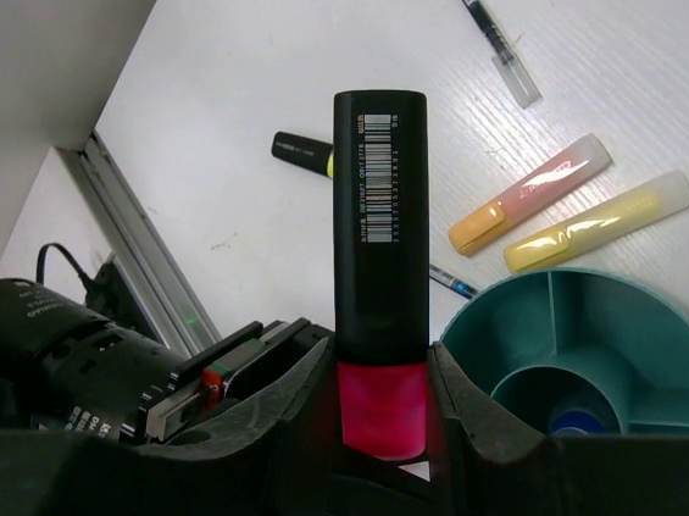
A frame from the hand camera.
I want to know how far the orange marker at pixel <527, 194> is from the camera. Roughly is fine.
32 cm
Where in the image do you see a black-and-yellow marker, and how far from the camera (in cm)?
<303, 154>, 41 cm
Give a pixel on a dark pen, and its distance along the optical axis in cm.
<503, 51>, 33 cm
Where in the image do you see the black-bodied pink marker, and how far from the camera (in cm)?
<381, 244>, 13 cm
